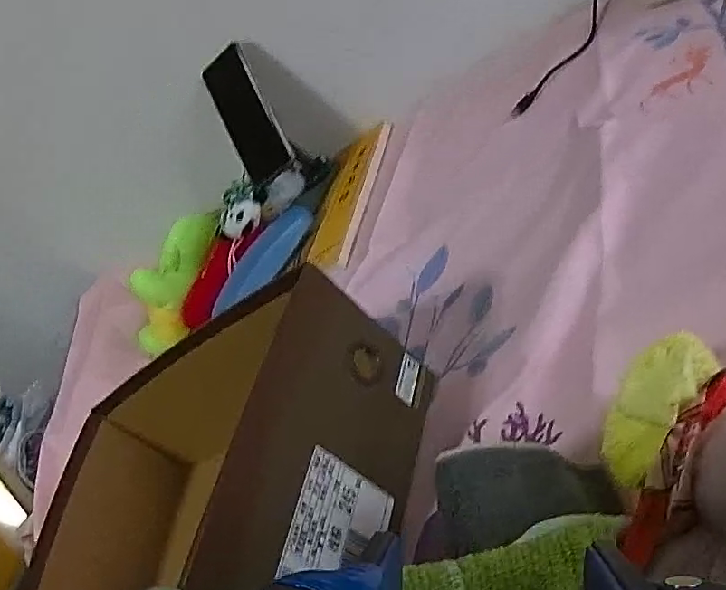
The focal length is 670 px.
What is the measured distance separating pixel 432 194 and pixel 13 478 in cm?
80.0

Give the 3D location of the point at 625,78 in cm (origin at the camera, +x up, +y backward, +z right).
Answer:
(16.9, -46.6, 19.0)

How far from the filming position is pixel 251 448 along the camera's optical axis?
29.6cm

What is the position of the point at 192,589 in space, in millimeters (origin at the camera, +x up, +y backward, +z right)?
(-114, -248, -73)

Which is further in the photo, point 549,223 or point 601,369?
point 549,223

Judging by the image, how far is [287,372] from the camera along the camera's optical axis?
32.9 cm

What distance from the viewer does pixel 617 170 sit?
0.390 metres

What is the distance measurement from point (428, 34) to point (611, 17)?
20.1 centimetres

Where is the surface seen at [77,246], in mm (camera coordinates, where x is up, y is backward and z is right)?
(88, -1020, -463)

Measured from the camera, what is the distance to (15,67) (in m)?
0.796

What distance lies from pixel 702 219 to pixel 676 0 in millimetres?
296

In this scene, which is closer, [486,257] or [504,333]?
[504,333]

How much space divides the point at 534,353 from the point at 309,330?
117mm

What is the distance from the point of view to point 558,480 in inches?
9.63

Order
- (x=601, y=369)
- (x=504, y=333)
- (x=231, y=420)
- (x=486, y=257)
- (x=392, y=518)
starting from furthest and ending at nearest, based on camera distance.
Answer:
(x=231, y=420) > (x=486, y=257) > (x=504, y=333) > (x=392, y=518) > (x=601, y=369)

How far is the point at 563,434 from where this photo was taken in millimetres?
300

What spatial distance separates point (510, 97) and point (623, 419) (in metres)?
0.431

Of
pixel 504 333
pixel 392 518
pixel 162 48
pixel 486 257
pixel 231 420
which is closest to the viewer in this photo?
pixel 392 518

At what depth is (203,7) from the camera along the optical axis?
27.76 inches

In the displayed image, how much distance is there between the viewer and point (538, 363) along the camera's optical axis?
338 mm

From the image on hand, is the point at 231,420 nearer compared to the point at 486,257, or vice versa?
the point at 486,257

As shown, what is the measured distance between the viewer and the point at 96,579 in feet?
1.627

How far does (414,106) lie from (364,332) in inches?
17.38
